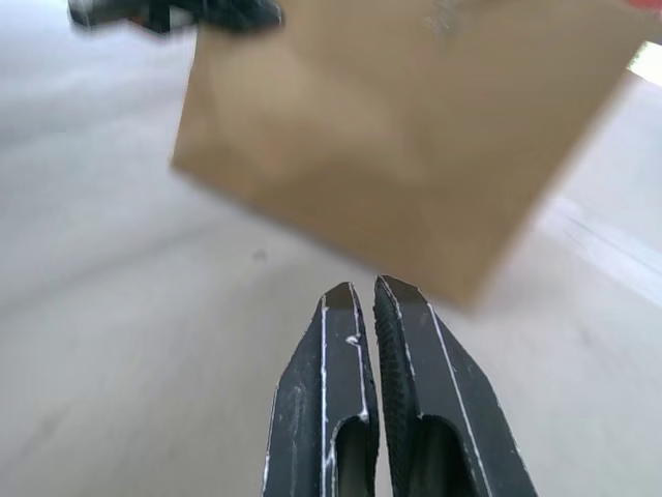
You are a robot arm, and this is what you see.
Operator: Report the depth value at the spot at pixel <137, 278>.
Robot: 8.4 in
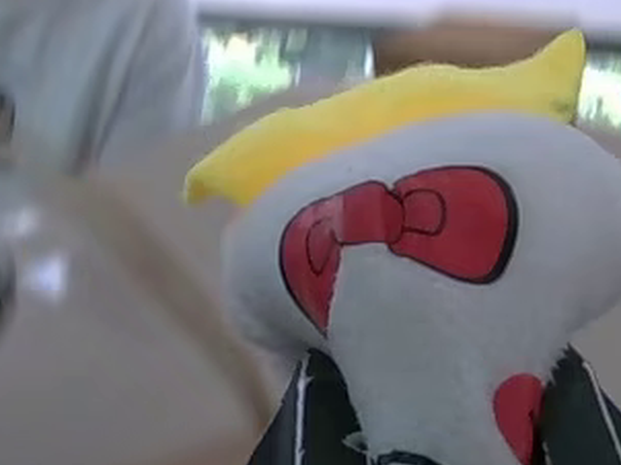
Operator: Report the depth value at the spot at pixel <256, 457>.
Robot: 2.6 in
